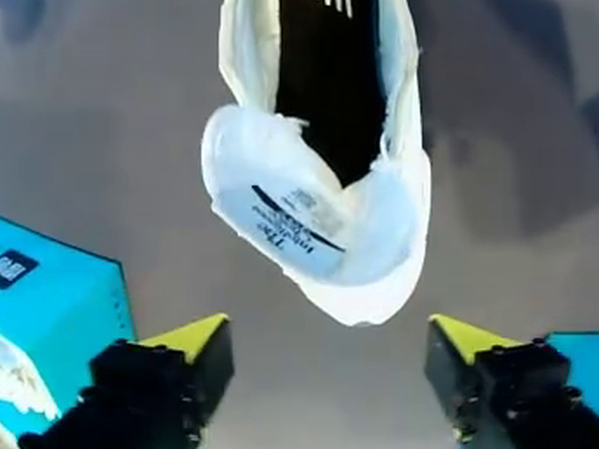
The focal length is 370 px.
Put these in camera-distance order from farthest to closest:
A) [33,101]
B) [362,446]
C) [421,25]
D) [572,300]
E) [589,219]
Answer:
[362,446], [33,101], [572,300], [589,219], [421,25]

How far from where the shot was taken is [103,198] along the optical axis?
0.30 meters

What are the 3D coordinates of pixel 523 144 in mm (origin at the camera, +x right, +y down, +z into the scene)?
(156, -53, 218)

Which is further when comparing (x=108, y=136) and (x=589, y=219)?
(x=108, y=136)

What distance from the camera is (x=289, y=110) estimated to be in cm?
21.6

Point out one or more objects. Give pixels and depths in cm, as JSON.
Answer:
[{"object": "white sneaker", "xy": [370, 127], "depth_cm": 20.4}, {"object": "black insole", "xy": [327, 35], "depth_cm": 18.4}]

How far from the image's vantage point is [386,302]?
22.2cm

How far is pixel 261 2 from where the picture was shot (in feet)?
0.58

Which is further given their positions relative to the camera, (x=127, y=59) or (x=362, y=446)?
(x=362, y=446)

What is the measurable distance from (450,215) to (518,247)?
0.07m

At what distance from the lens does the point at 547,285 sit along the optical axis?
0.844 ft

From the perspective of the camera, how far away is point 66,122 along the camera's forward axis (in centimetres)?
28.0

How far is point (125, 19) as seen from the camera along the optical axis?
0.23 meters

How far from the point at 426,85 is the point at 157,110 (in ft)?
0.65

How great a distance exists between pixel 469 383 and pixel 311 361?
26.7 cm

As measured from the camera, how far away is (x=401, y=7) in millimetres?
121

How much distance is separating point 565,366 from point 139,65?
11.95 inches

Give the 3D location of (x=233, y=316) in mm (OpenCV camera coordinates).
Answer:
(-60, 84, 324)
